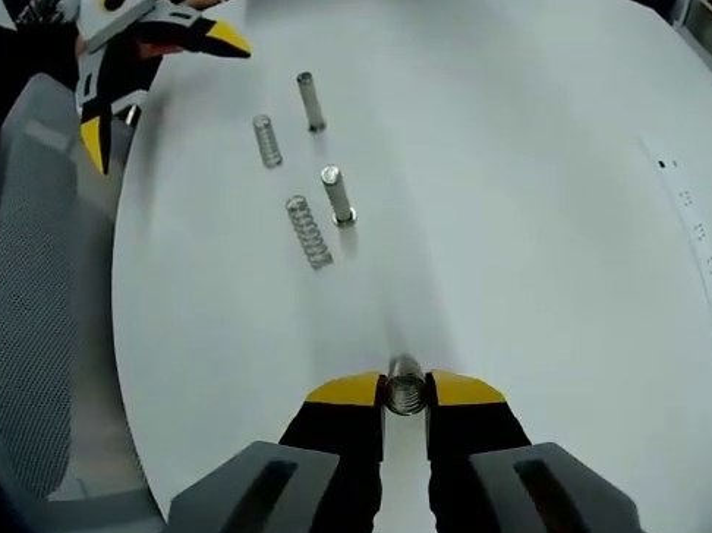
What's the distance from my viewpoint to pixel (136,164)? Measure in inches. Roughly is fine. about 10in
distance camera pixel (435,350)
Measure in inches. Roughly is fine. about 7in
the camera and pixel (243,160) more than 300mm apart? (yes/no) no
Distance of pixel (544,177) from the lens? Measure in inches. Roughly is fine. about 8in
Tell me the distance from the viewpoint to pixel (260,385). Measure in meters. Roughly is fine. about 0.19m
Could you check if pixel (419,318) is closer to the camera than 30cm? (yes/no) yes
